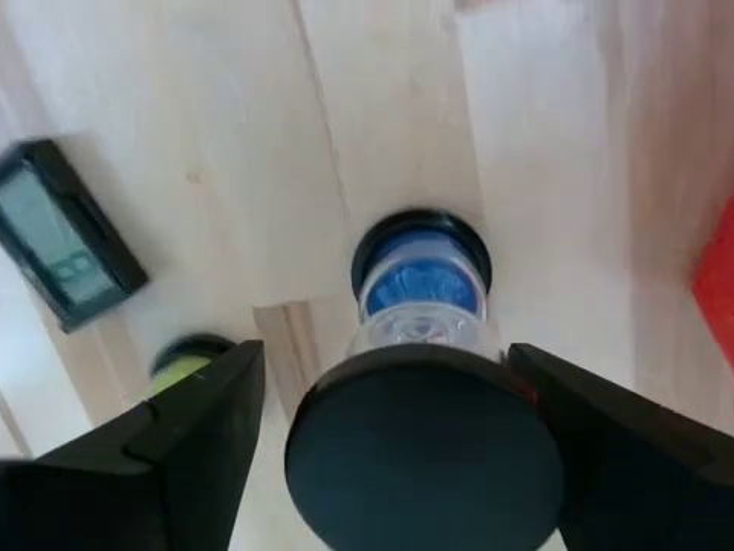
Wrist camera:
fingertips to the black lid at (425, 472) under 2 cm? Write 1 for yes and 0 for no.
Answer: 0
